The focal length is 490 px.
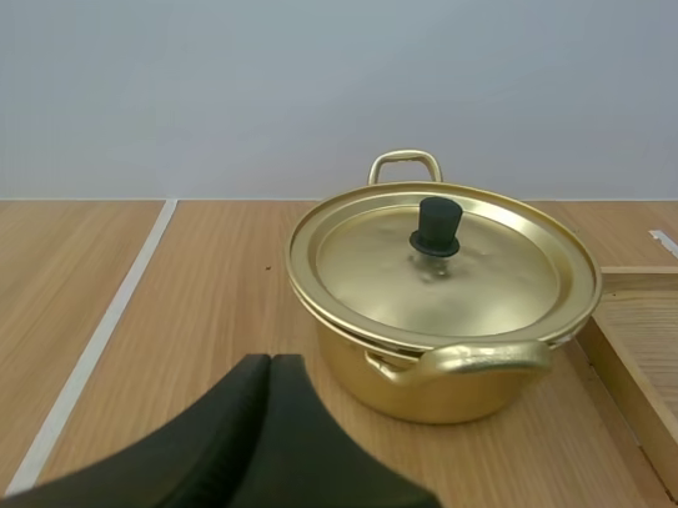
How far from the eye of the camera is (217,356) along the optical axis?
0.305m

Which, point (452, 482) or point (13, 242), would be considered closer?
point (452, 482)

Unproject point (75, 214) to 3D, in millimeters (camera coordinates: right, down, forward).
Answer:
(-251, -38, 454)

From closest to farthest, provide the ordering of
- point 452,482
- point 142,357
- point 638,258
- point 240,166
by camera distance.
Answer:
point 452,482, point 142,357, point 638,258, point 240,166

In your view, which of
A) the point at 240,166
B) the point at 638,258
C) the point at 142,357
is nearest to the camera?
the point at 142,357

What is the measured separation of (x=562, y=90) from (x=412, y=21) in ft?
0.487

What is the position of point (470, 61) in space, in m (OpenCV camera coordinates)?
(0.111, -0.164, 0.415)

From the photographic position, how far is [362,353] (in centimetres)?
23.6

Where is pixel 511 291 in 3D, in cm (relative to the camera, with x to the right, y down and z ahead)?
(8.7, 1.9, 24.8)

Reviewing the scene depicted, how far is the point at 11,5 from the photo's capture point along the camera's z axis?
0.379 meters

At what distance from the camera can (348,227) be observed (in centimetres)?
31.1

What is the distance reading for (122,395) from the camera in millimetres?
278

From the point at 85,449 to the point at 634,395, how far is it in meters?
0.292

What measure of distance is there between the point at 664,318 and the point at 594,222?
14.9 cm

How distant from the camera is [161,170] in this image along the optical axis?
1.528 feet

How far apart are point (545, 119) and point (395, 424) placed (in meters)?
0.322

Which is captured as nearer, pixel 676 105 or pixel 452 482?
pixel 452 482

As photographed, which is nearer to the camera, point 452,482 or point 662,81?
point 452,482

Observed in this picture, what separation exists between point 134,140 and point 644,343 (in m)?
0.440

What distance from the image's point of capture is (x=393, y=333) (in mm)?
219

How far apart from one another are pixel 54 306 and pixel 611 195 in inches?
20.08

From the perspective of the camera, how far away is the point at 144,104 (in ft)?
1.405

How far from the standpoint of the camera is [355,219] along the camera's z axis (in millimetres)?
320
